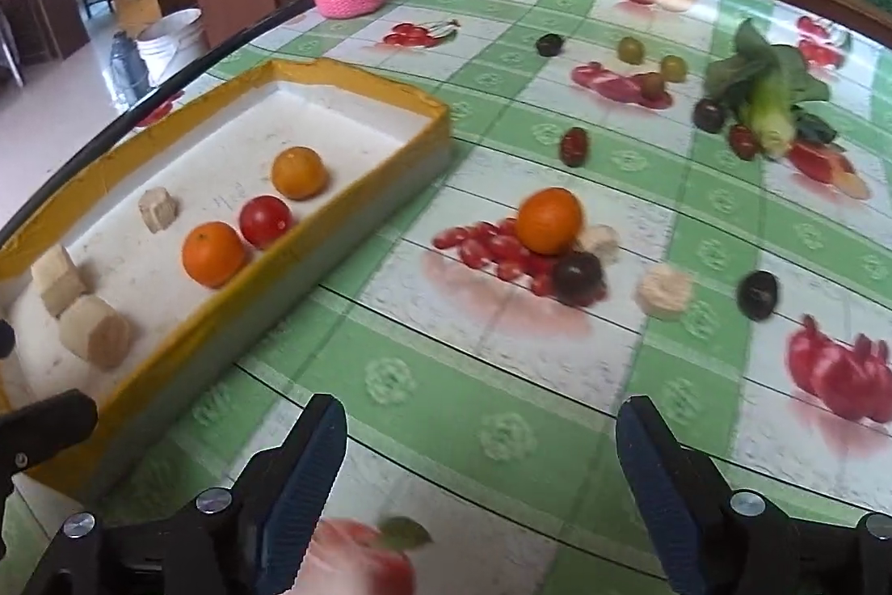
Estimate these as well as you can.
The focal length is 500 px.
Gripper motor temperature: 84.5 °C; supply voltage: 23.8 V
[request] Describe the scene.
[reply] A table is covered with a green and white checked cloth printed with fruit, and small round fruits, pale chunks and a leafy green vegetable are scattered on it. On the left is a shallow white box with yellow edges holding a few round fruits and pale pieces. Dark gripper fingers show at the bottom, and a white bucket stands on the floor in the background.
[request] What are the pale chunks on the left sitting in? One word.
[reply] Tray
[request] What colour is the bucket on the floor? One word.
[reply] White
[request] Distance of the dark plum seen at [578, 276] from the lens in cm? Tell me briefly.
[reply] It's 22.9 centimeters away.
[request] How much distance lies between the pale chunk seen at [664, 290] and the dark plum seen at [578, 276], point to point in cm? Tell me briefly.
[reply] Close to 4.5 centimeters.
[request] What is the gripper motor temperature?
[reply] 84.5 °C
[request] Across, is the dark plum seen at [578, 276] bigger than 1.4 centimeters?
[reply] yes
